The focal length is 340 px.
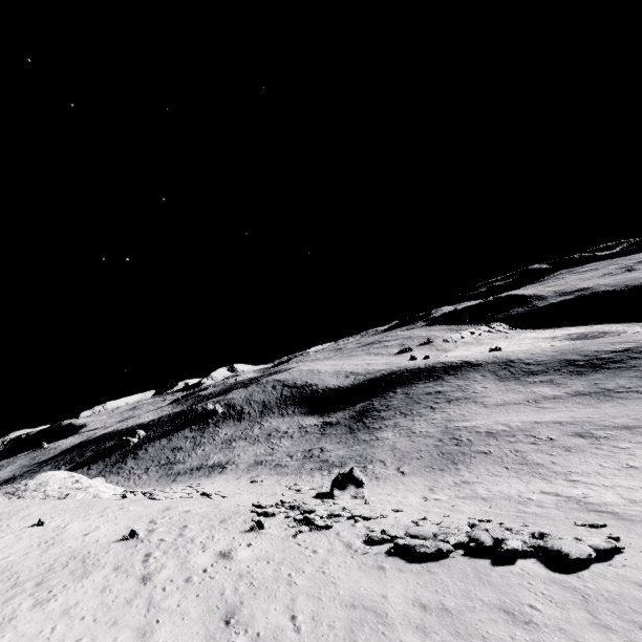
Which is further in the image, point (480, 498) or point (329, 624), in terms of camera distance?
point (480, 498)

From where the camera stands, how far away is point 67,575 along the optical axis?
14510 millimetres

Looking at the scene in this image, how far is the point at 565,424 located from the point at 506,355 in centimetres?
4499

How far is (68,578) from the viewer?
14.2m

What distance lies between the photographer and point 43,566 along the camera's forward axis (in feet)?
50.6

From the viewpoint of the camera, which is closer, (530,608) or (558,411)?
(530,608)

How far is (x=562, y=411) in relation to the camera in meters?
40.3

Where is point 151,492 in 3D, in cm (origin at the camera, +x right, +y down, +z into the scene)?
(-1540, 1581, 3079)

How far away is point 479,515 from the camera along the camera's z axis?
19.7m

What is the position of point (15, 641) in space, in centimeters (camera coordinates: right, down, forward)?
(-948, 1002, 1054)

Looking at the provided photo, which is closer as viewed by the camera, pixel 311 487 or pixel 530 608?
pixel 530 608

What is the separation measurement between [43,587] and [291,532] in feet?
34.4

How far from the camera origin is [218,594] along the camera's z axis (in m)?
12.3

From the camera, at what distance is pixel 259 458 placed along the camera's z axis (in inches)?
2384

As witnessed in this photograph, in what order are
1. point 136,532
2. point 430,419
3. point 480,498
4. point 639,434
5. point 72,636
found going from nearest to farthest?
point 72,636 → point 136,532 → point 480,498 → point 639,434 → point 430,419

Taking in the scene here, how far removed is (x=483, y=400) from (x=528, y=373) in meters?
15.2

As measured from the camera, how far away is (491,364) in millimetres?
71701

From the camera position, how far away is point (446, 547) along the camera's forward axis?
13.7 m

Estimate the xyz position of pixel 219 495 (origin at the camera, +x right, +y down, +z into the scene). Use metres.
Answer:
(-9.69, 16.98, 32.36)

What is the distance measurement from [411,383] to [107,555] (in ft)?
220

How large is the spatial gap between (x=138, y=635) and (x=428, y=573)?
9836 millimetres

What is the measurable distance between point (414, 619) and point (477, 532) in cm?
620

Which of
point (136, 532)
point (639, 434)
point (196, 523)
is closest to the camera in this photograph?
point (136, 532)
